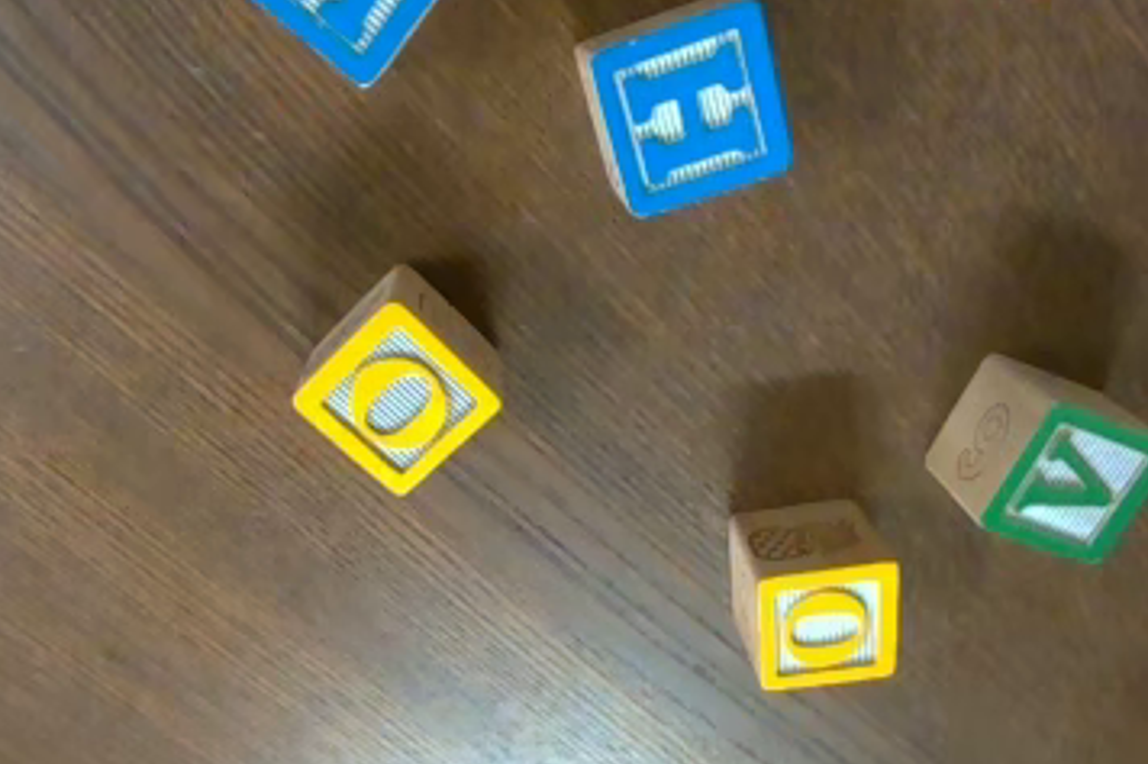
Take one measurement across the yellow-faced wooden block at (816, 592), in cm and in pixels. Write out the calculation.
Physical size ~ 4.1 cm
Edges: (809, 504), (824, 684)
Size in the image = sqrt((824 - 809)**2 + (684 - 504)**2) = 181 px
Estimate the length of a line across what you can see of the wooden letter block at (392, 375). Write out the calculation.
Physical size ~ 3.4 cm
Edges: (340, 323), (461, 444)
Size in the image = sqrt((461 - 340)**2 + (444 - 323)**2) = 171 px
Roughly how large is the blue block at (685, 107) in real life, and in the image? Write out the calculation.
Physical size ~ 3.1 cm
Edges: (600, 136), (774, 78)
Size in the image = sqrt((774 - 600)**2 + (136 - 78)**2) = 183 px
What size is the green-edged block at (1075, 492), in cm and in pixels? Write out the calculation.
Physical size ~ 3.0 cm
Edges: (1040, 547), (1120, 422)
Size in the image = sqrt((1120 - 1040)**2 + (547 - 422)**2) = 148 px
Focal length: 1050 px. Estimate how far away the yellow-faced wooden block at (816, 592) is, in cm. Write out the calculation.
Distance from the camera = focal length * physical size / size in the image = 1050 * 4.1 / 181 = 23.8 cm
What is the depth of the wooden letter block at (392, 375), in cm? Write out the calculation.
Distance from the camera = focal length * physical size / size in the image = 1050 * 3.4 / 171 = 20.9 cm
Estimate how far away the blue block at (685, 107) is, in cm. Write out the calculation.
Distance from the camera = focal length * physical size / size in the image = 1050 * 3.1 / 183 = 17.8 cm
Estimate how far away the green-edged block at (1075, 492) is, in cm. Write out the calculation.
Distance from the camera = focal length * physical size / size in the image = 1050 * 3.0 / 148 = 21.3 cm
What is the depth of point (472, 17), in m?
0.204
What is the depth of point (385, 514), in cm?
25.1
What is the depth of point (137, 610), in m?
0.263
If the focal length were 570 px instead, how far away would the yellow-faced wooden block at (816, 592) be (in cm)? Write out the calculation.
Distance from the camera = focal length * physical size / size in the image = 570 * 4.1 / 181 = 12.9 cm
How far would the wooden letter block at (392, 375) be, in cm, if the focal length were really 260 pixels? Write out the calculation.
Distance from the camera = focal length * physical size / size in the image = 260 * 3.4 / 171 = 5.2 cm
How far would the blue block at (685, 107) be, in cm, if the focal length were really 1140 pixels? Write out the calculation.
Distance from the camera = focal length * physical size / size in the image = 1140 * 3.1 / 183 = 19.3 cm
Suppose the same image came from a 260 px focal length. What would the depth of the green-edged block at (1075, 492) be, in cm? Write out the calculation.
Distance from the camera = focal length * physical size / size in the image = 260 * 3.0 / 148 = 5.3 cm
